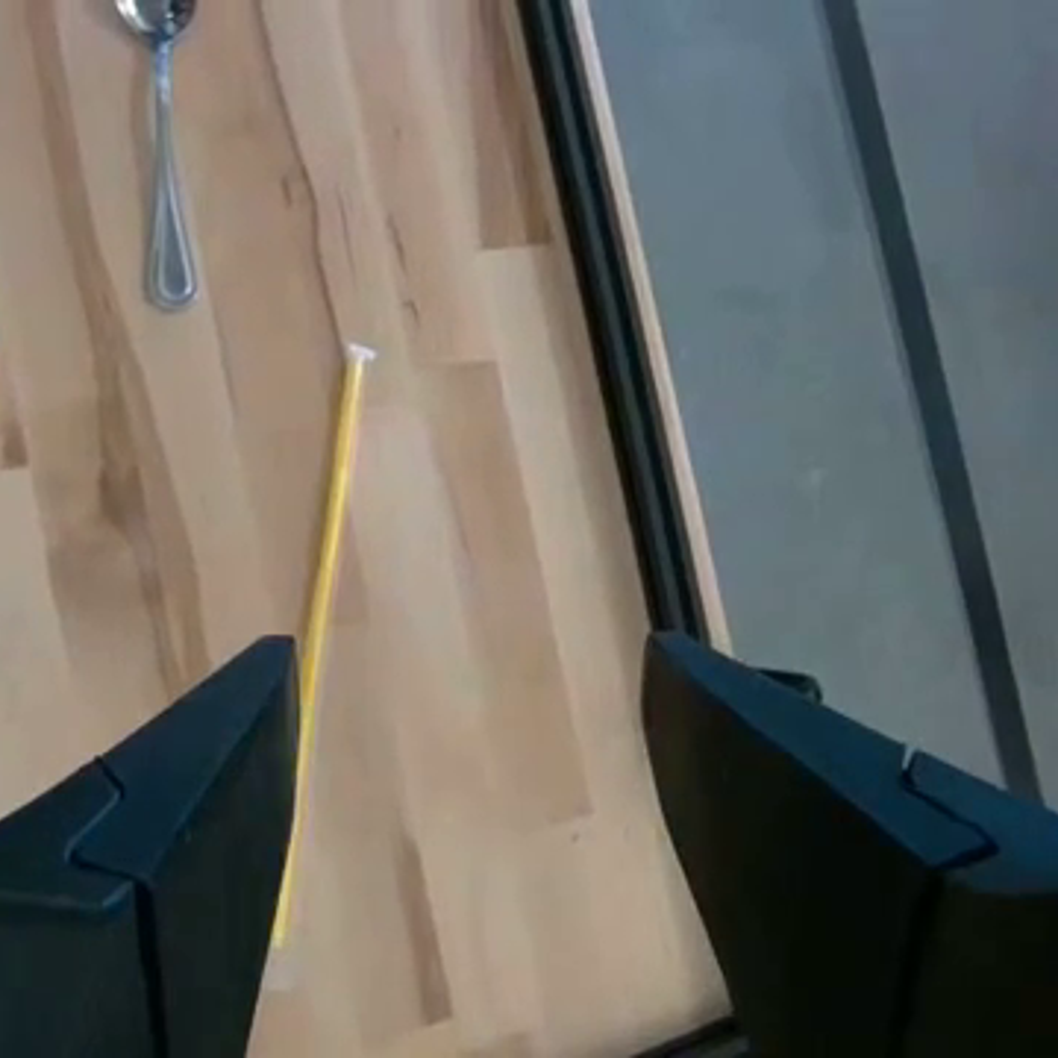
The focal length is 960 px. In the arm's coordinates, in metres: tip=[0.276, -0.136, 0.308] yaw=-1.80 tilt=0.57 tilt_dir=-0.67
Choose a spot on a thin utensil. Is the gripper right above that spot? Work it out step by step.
Thin utensil: pixel (168, 298)
Spot straight below the gripper: (231, 672)
Offset right in the picture ≈ -0.033 m
Offset up in the picture ≈ 0.164 m
Picture right, in the arm's axes = (cos(yaw), sin(yaw)) = (cos(-1.80), sin(-1.80)) = (-0.227, -0.974)
Picture up, in the arm's axes = (-sin(yaw), cos(yaw)) = (0.974, -0.227)
Move = offset right · picture right + offset up · picture up = -0.033 · (-0.227, -0.974) + 0.164 · (0.974, -0.227) = (0.167, -0.005) m
Goal = tip + move = (0.276, -0.136) + (0.167, -0.005) = (0.443, -0.141) m
Distance to move = √(0.167² + (-0.005)²) = 0.167 m
Lined up (within 0.02 m)? 0.167 ≥ 0.02, so no
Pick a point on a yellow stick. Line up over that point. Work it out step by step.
Yellow stick: pixel (360, 354)
Spot straight below the gripper: (231, 672)
Offset right in the picture ≈ 0.054 m
Offset up in the picture ≈ 0.147 m
Picture right, in the arm's axes = (cos(yaw), sin(yaw)) = (cos(-1.80), sin(-1.80)) = (-0.227, -0.974)
Picture up, in the arm's axes = (-sin(yaw), cos(yaw)) = (0.974, -0.227)
Move = offset right · picture right + offset up · picture up = 0.054 · (-0.227, -0.974) + 0.147 · (0.974, -0.227) = (0.131, -0.086) m
Goal = tip + move = (0.276, -0.136) + (0.131, -0.086) = (0.407, -0.222) m
Distance to move = √(0.131² + (-0.086)²) = 0.157 m
Lined up to begin with (within 0.02 m)? 0.157 ≥ 0.02, so no
